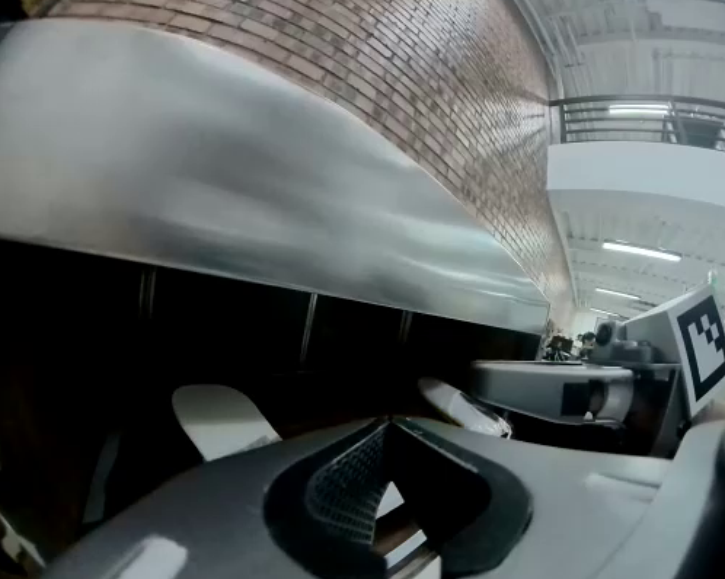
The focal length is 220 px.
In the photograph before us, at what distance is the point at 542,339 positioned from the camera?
408mm

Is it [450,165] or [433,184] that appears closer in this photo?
[433,184]

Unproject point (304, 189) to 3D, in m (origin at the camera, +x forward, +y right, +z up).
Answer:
(0.083, -0.023, 0.039)

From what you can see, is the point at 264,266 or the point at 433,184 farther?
the point at 433,184

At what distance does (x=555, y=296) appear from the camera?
9.236 ft

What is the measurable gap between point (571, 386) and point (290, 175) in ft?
0.557

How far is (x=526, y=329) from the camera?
30.5 centimetres

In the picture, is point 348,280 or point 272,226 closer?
point 272,226

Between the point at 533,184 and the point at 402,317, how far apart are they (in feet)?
6.358

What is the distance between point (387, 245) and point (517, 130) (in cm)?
207.2

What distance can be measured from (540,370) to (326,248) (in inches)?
5.12

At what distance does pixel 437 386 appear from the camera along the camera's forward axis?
0.497 metres

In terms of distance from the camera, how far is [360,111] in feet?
2.034

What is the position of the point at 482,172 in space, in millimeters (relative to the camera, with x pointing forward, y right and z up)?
(1052, 645, 667)

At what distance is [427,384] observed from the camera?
0.512 m

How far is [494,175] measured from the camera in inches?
44.49

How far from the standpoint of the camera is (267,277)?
0.081 meters

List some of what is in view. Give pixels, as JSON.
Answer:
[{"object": "pale slipper", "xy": [224, 418]}]
